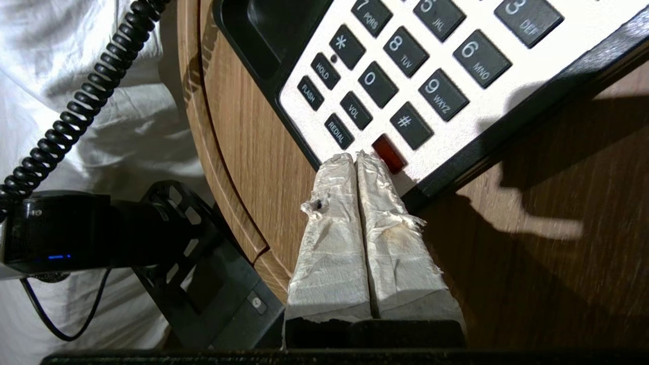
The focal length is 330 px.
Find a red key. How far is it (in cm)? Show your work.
Pixel: (389, 153)
Edge pixels: (377, 138), (400, 170)
Span in pixels = sqrt((400 - 377)**2 + (170 - 138)**2) = 39 px
Actual span ~ 1.5 cm
Distance from the camera = focal length * actual span / span in pixels = 330 * 1.5 / 39 = 12.7 cm
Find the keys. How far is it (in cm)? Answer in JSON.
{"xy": [431, 90], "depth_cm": 10.7}
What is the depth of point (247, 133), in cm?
22.5
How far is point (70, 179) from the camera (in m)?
0.45
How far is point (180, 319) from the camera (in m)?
0.43
